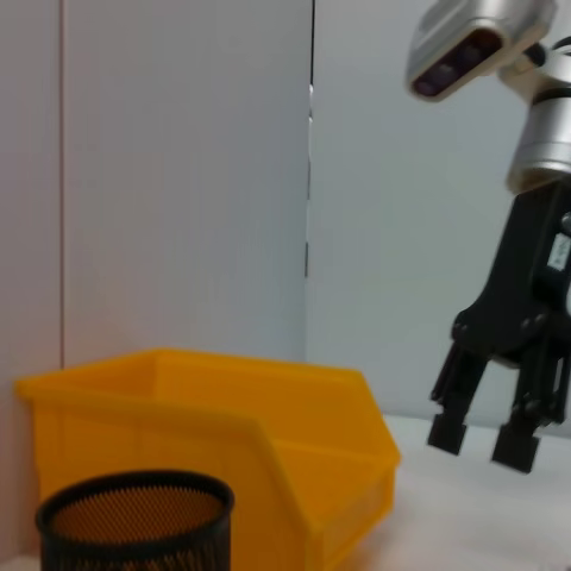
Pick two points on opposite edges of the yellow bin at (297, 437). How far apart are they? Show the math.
Actual size ≈ 23.7 cm
Opposite edges: (34, 441), (392, 482)
Size in the image = √((392 - 34)² + (482 - 441)²) = 360 px
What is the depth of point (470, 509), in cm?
59.0
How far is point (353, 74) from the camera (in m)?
0.84
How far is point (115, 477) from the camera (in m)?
0.35
